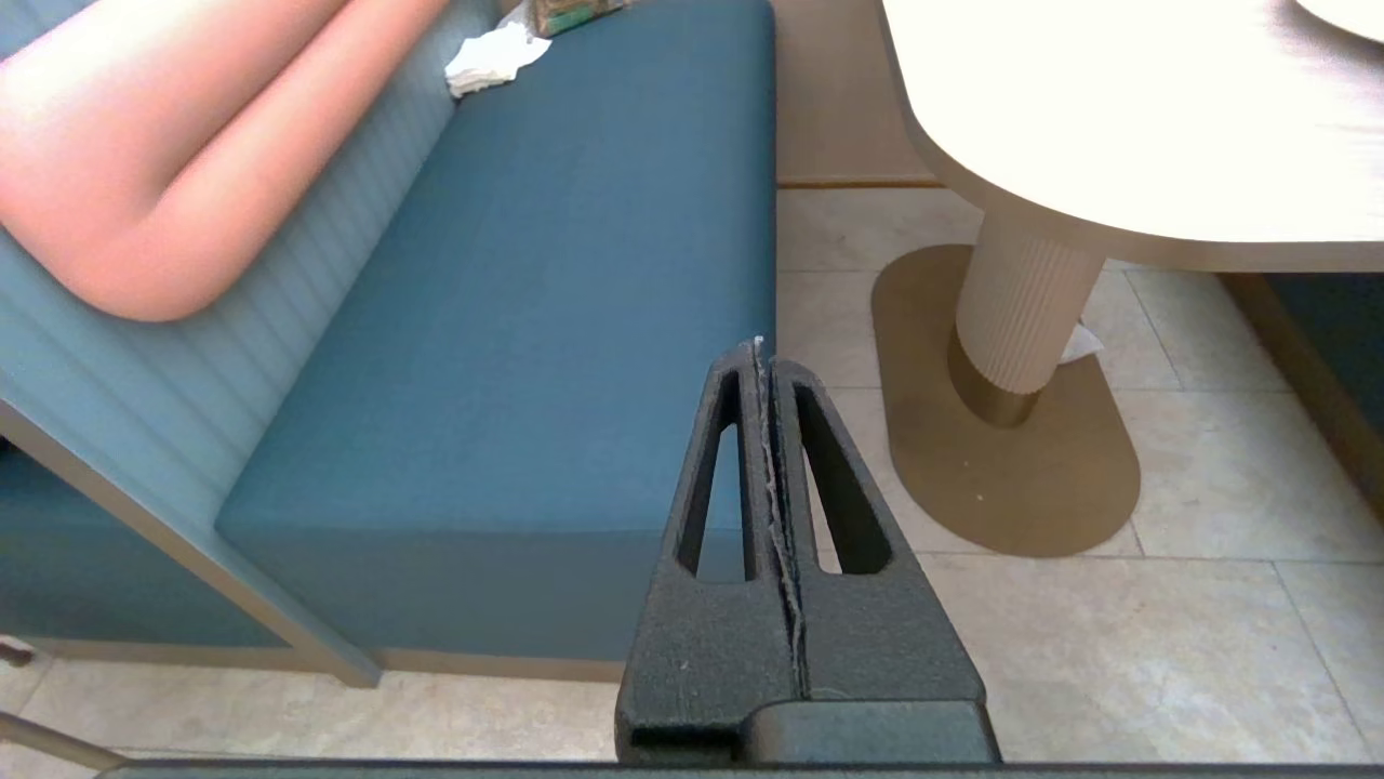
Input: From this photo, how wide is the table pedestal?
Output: 38.5 cm
